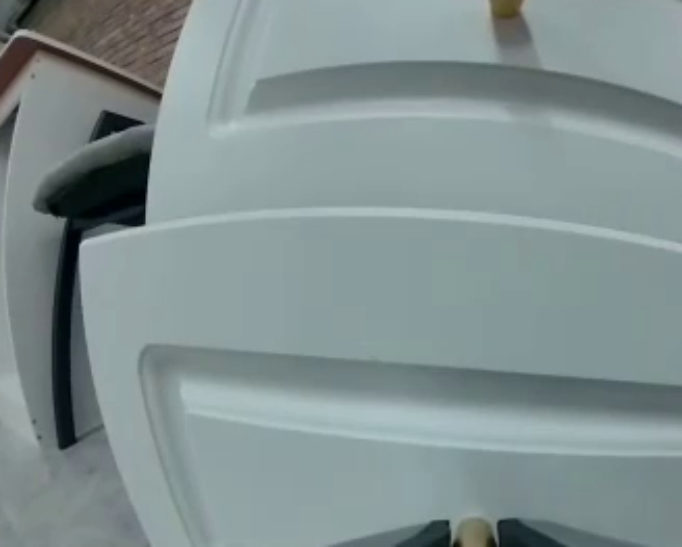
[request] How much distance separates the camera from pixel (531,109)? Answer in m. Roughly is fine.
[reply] Approximately 0.12 m.
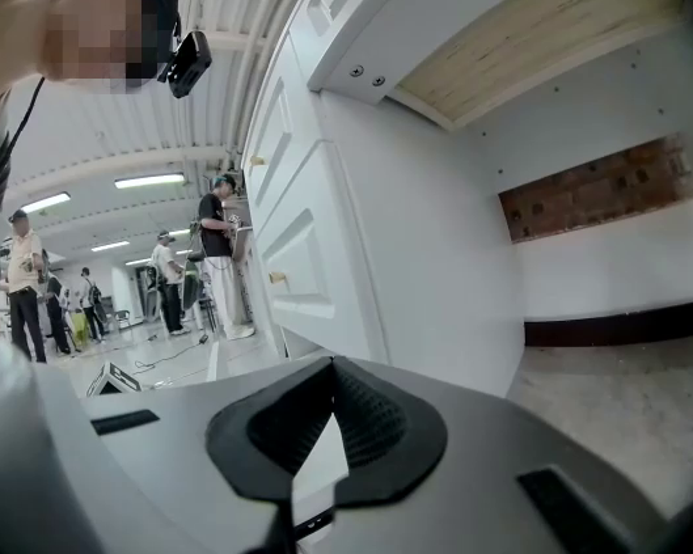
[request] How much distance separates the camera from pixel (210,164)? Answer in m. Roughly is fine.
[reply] Approximately 3.00 m.
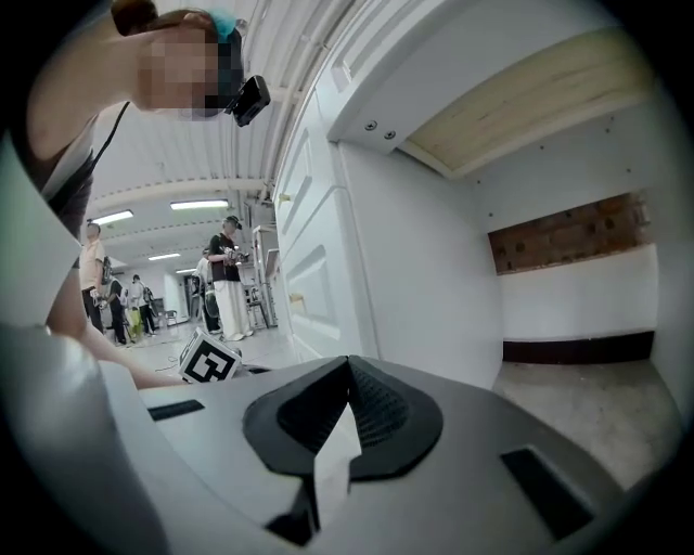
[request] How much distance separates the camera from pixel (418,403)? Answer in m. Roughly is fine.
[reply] Approximately 0.05 m.
